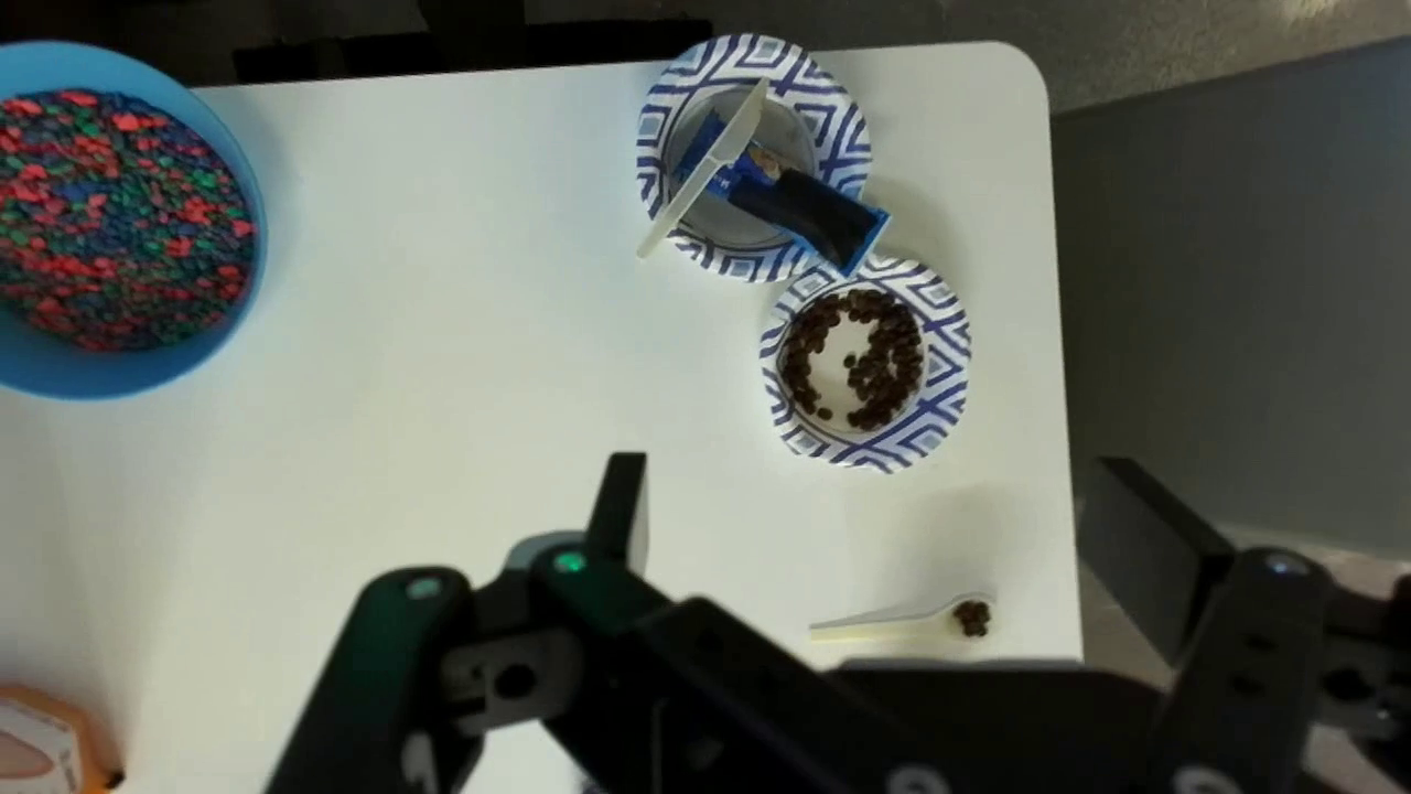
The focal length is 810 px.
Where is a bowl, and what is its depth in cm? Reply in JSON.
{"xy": [121, 374], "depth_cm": 43.7}
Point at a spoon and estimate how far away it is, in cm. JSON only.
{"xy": [894, 629], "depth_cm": 57.7}
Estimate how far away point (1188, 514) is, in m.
0.130
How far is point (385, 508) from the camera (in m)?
0.502
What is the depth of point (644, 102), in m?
0.469
